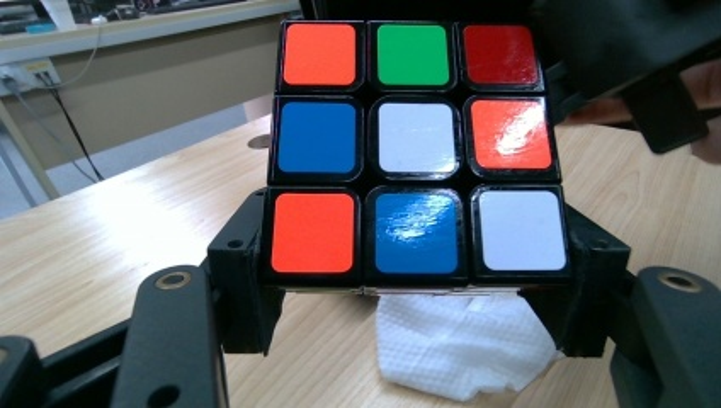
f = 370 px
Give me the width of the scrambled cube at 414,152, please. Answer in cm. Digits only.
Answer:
6.4
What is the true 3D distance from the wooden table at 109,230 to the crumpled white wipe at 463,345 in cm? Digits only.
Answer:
32.8
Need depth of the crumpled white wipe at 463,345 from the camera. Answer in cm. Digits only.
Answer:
20.7
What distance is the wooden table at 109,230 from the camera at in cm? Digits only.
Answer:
34.4
